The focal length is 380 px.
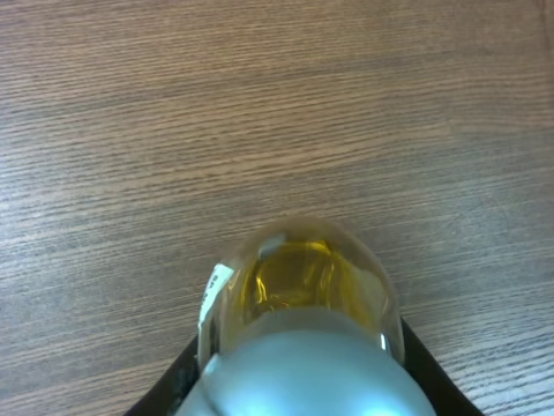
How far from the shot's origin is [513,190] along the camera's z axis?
0.214 meters

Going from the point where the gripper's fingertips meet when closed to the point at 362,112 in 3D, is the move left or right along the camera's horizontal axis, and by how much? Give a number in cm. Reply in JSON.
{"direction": "right", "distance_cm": 4.2}

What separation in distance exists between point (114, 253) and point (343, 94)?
14.9 cm

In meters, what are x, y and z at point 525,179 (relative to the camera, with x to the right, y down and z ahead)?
(0.151, -0.017, 0.214)

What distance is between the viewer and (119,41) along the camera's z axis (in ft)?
0.666

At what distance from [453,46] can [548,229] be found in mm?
125

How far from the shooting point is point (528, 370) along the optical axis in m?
0.209

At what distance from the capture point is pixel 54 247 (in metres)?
0.195

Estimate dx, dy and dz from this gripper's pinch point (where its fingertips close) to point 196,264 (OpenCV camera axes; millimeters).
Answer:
(-48, -5, 104)

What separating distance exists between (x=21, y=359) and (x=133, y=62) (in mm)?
158

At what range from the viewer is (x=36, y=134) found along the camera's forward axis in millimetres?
198

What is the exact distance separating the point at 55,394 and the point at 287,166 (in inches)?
6.38

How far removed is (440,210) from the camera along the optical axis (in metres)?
0.210

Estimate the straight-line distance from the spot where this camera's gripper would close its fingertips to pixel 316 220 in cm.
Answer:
11.4

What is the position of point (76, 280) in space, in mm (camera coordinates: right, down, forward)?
(-100, 36, 195)

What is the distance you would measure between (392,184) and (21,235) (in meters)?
0.194

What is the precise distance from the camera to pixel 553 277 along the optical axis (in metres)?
0.213

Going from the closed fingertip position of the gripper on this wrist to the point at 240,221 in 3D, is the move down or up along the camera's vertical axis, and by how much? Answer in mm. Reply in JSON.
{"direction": "up", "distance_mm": 27}

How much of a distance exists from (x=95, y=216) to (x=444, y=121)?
19.9cm

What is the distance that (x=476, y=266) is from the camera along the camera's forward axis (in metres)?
0.210

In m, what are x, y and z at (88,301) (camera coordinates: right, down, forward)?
(-0.094, 0.047, 0.195)

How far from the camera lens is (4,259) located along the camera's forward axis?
194 mm
